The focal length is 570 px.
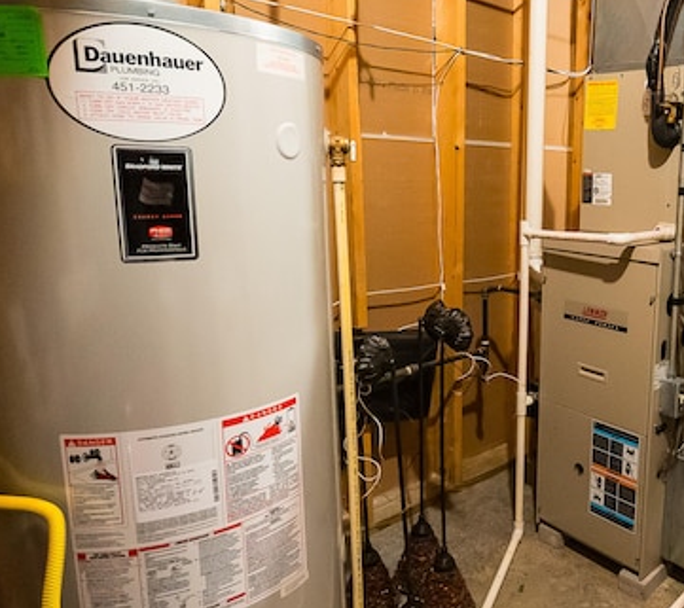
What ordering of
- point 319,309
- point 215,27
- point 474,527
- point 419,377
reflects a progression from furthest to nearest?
point 474,527, point 419,377, point 319,309, point 215,27

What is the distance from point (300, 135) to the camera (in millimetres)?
1036

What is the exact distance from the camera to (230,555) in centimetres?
107

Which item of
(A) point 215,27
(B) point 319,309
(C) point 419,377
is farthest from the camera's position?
(C) point 419,377

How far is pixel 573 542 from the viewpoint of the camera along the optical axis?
214cm

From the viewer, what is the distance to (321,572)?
1.25 metres

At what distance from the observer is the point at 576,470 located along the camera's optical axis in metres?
2.01

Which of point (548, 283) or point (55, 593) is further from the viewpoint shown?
point (548, 283)

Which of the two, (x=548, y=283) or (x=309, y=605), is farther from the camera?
(x=548, y=283)

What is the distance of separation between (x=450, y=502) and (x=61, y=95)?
7.09 feet

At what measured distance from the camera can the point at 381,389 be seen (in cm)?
194

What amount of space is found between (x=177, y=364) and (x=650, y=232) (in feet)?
4.79

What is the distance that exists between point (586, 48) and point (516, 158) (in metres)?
0.65

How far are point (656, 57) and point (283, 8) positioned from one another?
118 cm

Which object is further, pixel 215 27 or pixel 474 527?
pixel 474 527

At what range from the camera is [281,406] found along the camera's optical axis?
3.57 ft

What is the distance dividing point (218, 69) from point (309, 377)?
0.58 metres

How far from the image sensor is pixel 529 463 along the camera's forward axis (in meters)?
2.65

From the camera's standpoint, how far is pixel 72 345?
0.93 metres

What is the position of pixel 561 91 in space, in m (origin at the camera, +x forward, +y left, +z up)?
(2.56, -1.04, 1.00)

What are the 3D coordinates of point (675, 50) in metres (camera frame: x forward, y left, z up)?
(1.61, -1.01, 0.77)

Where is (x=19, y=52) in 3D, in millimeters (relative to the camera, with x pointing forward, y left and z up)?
(836, 442, 352)

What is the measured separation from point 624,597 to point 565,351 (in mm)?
829
